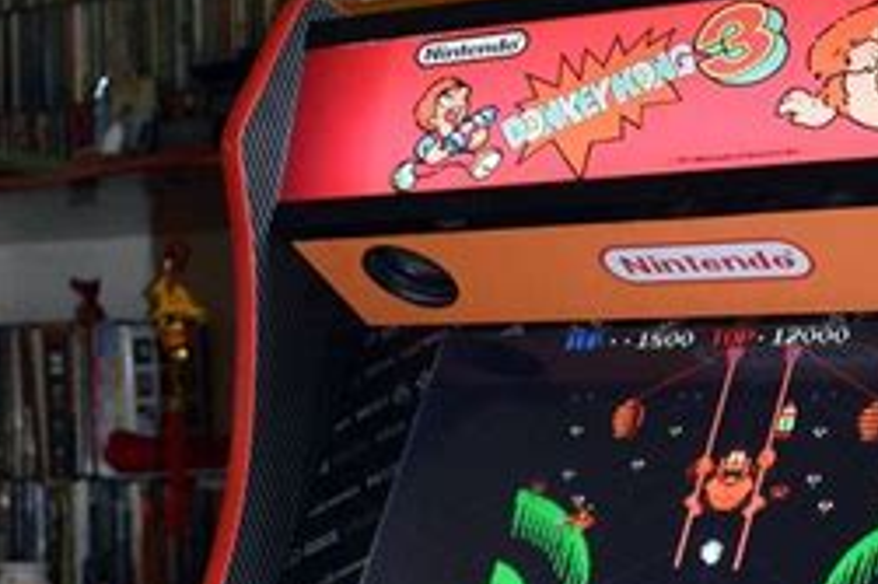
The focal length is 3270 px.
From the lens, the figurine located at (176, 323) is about 3.22 meters away.
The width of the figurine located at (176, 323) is 0.05 meters.
